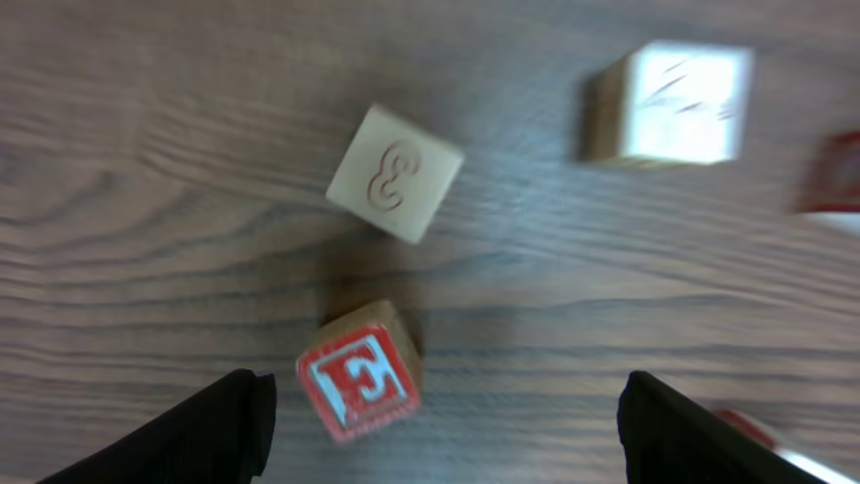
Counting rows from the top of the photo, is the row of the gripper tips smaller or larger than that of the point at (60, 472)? Smaller.
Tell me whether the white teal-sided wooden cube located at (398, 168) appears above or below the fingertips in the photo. Above.
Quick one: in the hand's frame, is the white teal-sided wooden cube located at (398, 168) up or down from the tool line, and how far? Up: 36 mm.
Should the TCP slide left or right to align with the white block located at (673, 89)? Right.
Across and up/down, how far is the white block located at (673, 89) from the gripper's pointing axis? Right: 69 mm, up: 57 mm.
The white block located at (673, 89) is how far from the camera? 123 mm.
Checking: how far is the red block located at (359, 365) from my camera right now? 131 mm.
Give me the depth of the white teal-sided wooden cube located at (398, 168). 125 mm.
